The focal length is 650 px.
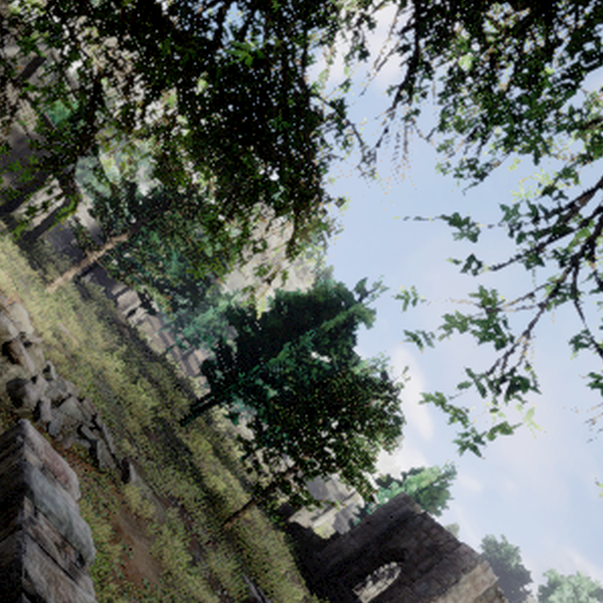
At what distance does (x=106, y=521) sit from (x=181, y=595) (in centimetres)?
252

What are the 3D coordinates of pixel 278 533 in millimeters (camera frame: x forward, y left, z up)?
(28969, 1125, -10639)

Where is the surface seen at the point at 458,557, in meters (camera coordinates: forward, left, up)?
(27.17, -6.27, -10.60)

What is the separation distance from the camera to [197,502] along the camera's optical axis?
18622 mm

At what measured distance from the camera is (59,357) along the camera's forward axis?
1667 centimetres

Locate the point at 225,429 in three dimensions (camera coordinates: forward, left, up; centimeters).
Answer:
(4974, 605, -1021)

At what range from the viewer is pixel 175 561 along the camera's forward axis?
511 inches

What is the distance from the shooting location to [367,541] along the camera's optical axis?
1180 inches

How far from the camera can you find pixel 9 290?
1591cm

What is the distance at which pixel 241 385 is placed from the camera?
29917 millimetres

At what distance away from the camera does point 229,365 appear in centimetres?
3014

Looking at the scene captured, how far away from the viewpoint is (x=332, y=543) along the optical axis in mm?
30705

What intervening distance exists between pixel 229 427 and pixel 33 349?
40.5 metres

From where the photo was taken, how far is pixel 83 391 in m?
16.9

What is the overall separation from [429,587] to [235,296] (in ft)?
111

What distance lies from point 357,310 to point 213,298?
2763 centimetres
